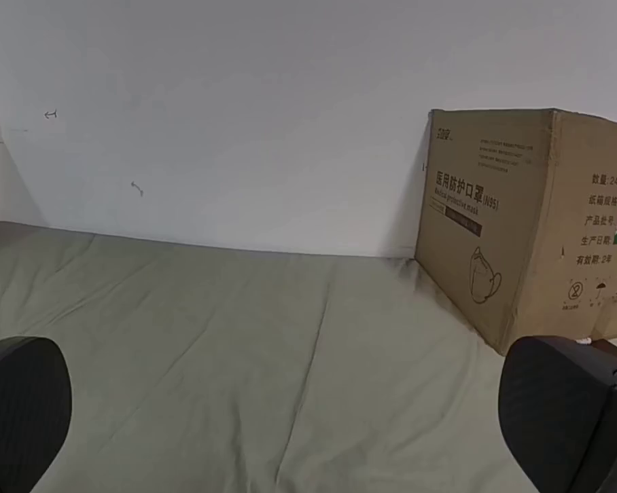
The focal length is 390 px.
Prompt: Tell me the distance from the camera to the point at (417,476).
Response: It's about 44.8 cm away.

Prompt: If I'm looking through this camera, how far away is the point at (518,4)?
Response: Depth: 102.6 cm.

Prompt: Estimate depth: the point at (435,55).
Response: It's 108.4 cm away.

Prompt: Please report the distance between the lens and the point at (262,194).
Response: Looks like 119.0 cm.

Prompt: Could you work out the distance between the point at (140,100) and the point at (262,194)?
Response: Best guess: 49.1 cm.

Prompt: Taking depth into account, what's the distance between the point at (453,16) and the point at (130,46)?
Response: My estimate is 105.7 cm.

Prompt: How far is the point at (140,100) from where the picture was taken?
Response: About 105.6 cm.

